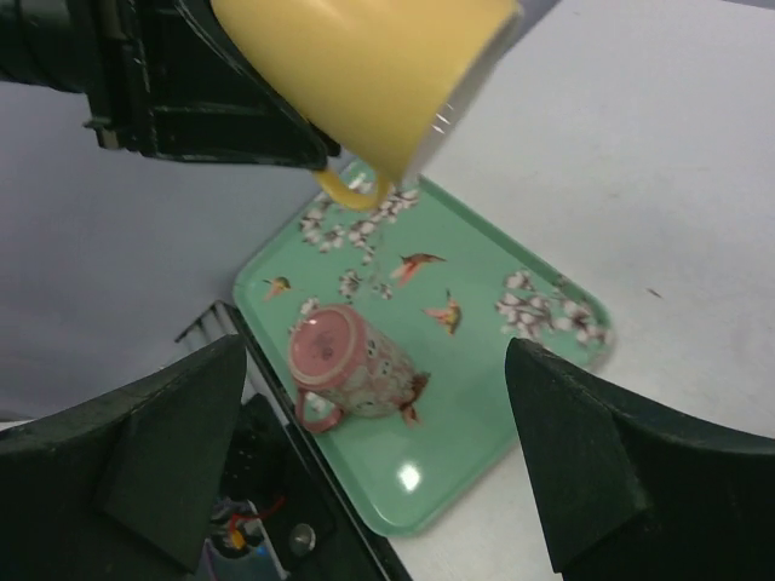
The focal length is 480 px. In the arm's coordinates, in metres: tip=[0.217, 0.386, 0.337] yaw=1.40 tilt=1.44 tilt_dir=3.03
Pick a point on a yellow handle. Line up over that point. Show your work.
Yellow handle: at (332, 184)
Where the gripper would land: (548, 495)
Offset right in the image ~ -0.038 m
Offset up in the image ~ 0.107 m
Image right, in the arm's axes = (cos(yaw), sin(yaw)) = (cos(1.40), sin(1.40)) = (0.170, 0.985)
Image up, in the arm's axes = (-sin(yaw), cos(yaw)) = (-0.985, 0.170)
Move = offset right * image right + offset up * image up = -0.038 * (0.170, 0.985) + 0.107 * (-0.985, 0.170) = (-0.112, -0.019) m
Target = tip + move = (0.217, 0.386) + (-0.112, -0.019) = (0.105, 0.367) m
Length of the move = sqrt((-0.112)**2 + (-0.019)**2) = 0.114 m
Already lined up (within 0.02 m)? 0.114 >= 0.02, so no
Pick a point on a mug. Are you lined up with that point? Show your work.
Mug: at (343, 362)
Where the gripper would land: (548, 495)
Offset right in the image ~ -0.140 m
Offset up in the image ~ 0.104 m
Image right, in the arm's axes = (cos(yaw), sin(yaw)) = (cos(1.40), sin(1.40)) = (0.170, 0.985)
Image up, in the arm's axes = (-sin(yaw), cos(yaw)) = (-0.985, 0.170)
Move = offset right * image right + offset up * image up = -0.140 * (0.170, 0.985) + 0.104 * (-0.985, 0.170) = (-0.126, -0.120) m
Target = tip + move = (0.217, 0.386) + (-0.126, -0.120) = (0.091, 0.266) m
Length of the move = sqrt((-0.126)**2 + (-0.120)**2) = 0.174 m
Lined up (within 0.02 m)? 0.174 >= 0.02, so no
